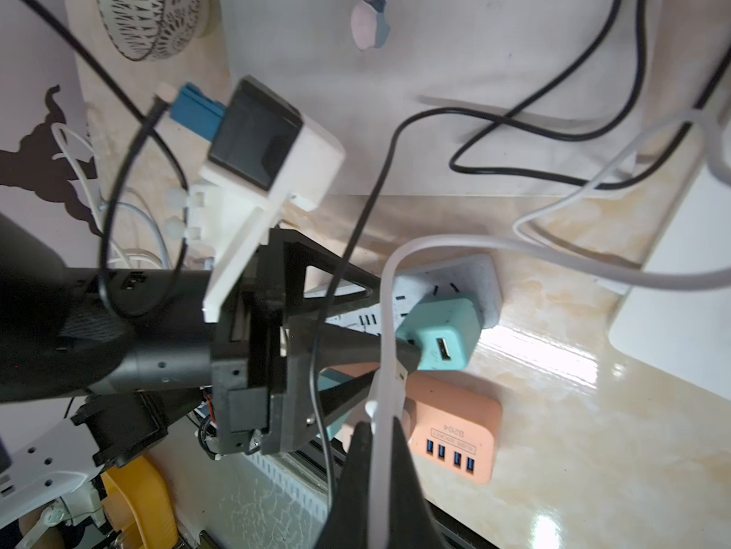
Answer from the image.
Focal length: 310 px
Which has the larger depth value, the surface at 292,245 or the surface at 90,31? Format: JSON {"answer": "surface at 90,31"}
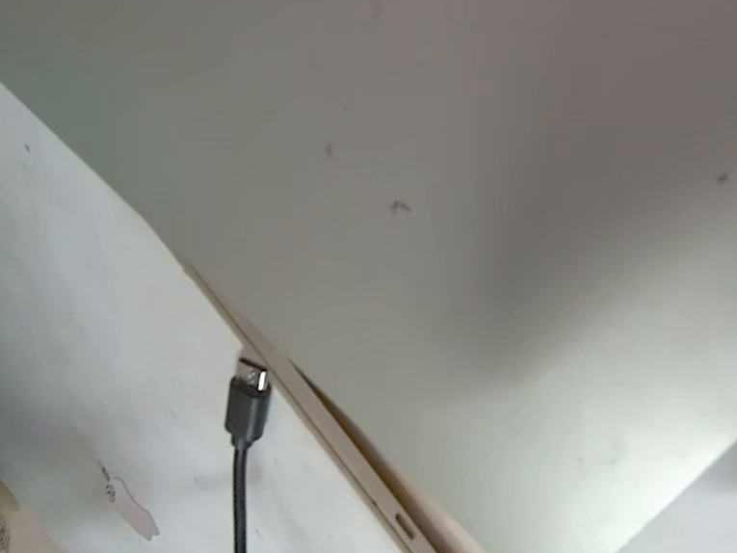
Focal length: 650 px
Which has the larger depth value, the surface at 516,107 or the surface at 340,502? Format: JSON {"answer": "surface at 340,502"}
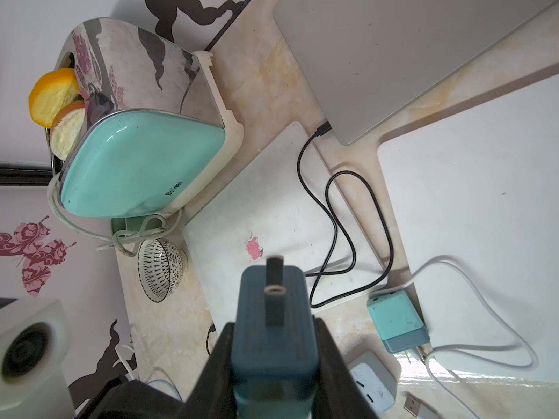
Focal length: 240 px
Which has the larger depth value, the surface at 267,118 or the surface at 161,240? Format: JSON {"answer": "surface at 161,240"}
